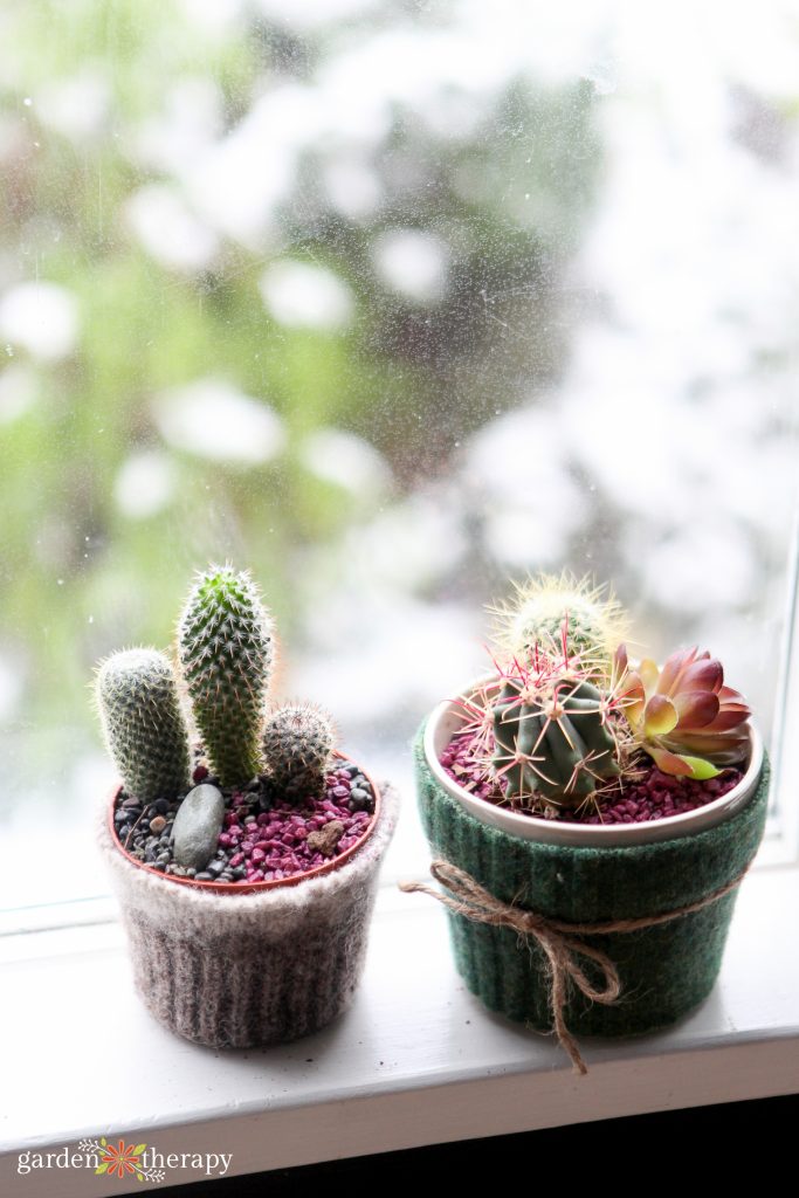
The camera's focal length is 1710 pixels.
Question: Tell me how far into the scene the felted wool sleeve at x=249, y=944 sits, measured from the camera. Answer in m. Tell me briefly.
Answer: Around 0.517 m.

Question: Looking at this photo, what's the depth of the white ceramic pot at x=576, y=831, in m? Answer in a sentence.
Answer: The camera is 0.499 m from the white ceramic pot at x=576, y=831.

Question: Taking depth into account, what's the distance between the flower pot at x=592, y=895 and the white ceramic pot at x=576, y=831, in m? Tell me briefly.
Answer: approx 0.020 m

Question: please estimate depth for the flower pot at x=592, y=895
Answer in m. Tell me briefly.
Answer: 0.502 m.

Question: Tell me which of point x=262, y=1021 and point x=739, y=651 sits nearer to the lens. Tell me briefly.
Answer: point x=262, y=1021

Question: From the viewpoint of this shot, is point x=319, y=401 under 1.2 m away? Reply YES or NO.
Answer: YES.

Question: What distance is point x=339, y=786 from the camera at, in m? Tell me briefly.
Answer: Roughly 0.563 m from the viewpoint.

